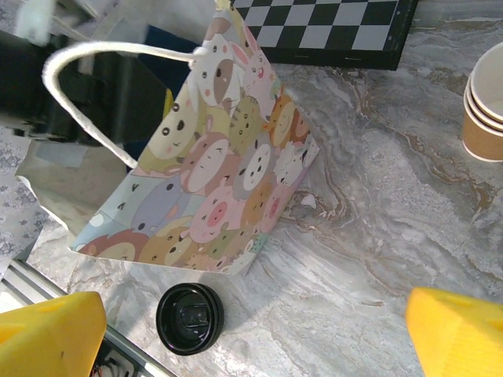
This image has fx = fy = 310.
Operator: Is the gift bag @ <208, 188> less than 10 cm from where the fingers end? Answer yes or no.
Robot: no
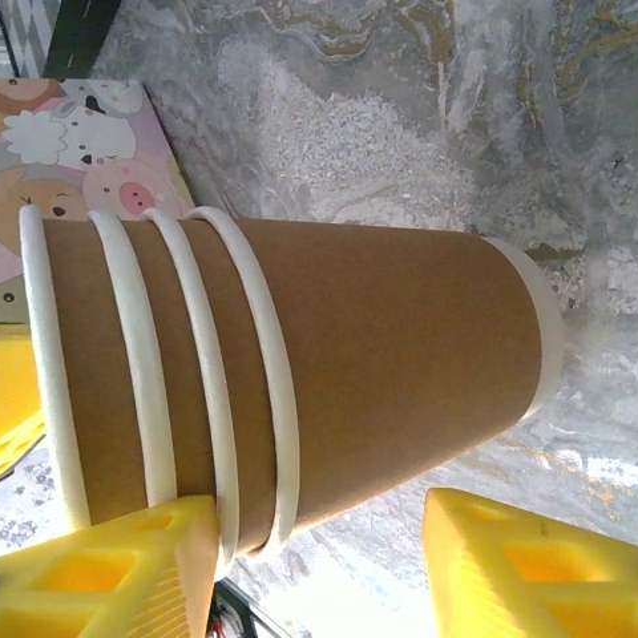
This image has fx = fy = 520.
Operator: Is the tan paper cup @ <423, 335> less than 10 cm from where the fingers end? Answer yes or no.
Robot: yes
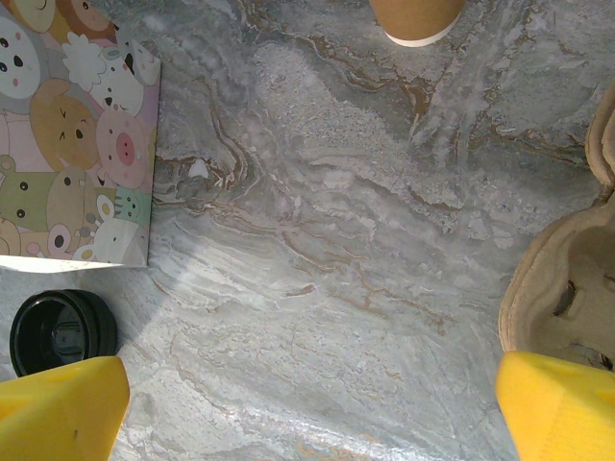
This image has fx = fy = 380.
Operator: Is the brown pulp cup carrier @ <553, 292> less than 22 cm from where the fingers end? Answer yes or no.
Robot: yes
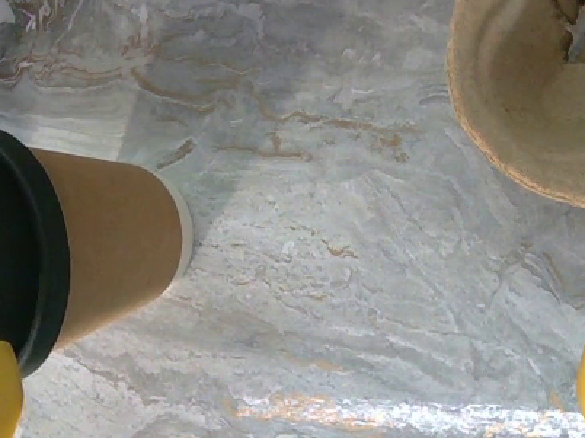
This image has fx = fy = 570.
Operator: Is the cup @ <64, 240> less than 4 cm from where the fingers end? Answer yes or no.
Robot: no
